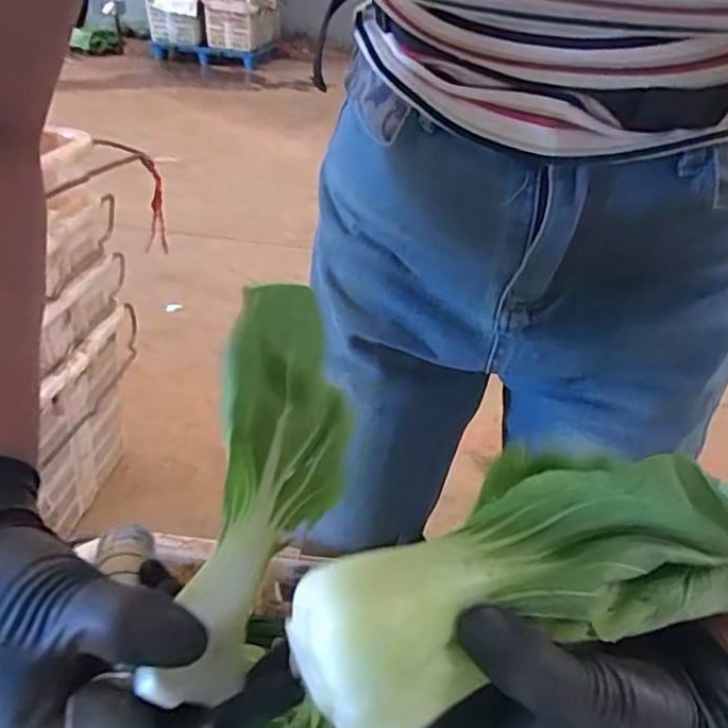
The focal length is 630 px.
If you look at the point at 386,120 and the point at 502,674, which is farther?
the point at 386,120

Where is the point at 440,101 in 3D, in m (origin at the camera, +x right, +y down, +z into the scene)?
(0.047, -0.158, 0.391)

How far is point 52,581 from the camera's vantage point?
20.1cm

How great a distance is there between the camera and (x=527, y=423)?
53.3 cm

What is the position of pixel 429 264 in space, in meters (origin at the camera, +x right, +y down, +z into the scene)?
(0.048, -0.070, 0.453)

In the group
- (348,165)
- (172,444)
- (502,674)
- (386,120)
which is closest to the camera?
(502,674)

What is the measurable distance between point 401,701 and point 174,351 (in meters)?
1.99

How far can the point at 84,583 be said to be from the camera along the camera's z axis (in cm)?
19.9

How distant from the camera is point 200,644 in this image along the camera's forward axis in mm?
197

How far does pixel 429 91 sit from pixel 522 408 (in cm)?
26.7

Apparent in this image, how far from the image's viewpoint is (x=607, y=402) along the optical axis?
47.0 centimetres

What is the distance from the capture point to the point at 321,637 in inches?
6.83

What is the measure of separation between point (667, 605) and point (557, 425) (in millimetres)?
306

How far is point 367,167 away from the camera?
0.47 m

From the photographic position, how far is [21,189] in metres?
0.31

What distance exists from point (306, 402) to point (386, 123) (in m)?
0.22

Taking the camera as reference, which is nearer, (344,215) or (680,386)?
(680,386)

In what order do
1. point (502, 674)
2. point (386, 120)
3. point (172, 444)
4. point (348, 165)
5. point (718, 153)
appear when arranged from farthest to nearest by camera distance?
point (172, 444), point (348, 165), point (386, 120), point (718, 153), point (502, 674)

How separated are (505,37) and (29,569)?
1.079 feet

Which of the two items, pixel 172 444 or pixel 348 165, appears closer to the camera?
pixel 348 165

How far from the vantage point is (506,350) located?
47.5cm

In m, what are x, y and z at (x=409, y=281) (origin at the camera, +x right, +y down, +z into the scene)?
(0.036, -0.063, 0.486)

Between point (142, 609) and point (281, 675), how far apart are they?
0.05m
